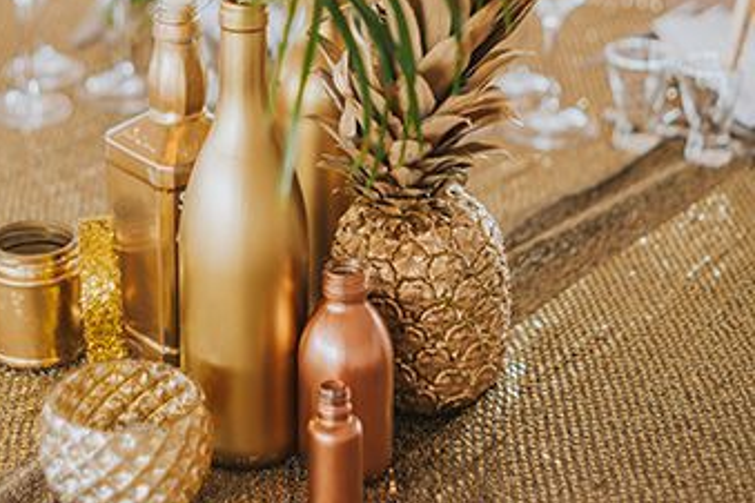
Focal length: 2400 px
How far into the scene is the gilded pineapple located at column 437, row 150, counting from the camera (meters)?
1.483 m

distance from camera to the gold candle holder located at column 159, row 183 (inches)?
59.5 in

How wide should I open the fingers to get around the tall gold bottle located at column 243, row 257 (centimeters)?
7.5 cm

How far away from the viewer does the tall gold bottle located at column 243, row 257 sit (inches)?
56.7 in

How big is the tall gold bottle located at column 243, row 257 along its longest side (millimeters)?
275 mm

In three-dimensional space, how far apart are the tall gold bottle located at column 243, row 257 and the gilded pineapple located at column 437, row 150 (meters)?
0.141 m

